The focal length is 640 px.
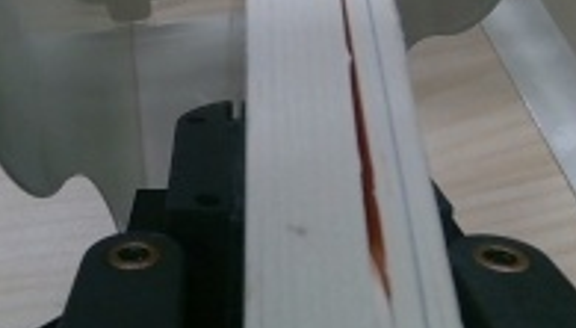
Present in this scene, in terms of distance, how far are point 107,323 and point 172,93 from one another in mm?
169

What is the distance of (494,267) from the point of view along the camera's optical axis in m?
0.080

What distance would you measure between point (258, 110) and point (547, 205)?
0.168 meters

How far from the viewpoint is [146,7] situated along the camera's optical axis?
238 millimetres

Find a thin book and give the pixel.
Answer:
[329,140]

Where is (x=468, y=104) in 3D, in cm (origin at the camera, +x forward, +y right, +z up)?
(23.7, 6.4, 2.2)

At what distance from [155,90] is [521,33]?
14.3 centimetres

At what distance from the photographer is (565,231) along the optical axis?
215 mm

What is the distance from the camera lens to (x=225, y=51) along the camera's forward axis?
239 millimetres

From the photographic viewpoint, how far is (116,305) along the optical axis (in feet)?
0.224

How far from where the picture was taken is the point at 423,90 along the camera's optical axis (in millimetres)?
238

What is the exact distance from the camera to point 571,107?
0.785 ft

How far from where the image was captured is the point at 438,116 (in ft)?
0.764

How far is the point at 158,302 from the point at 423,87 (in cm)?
18.6

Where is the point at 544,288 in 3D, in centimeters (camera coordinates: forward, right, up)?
(7.6, 2.9, -1.4)
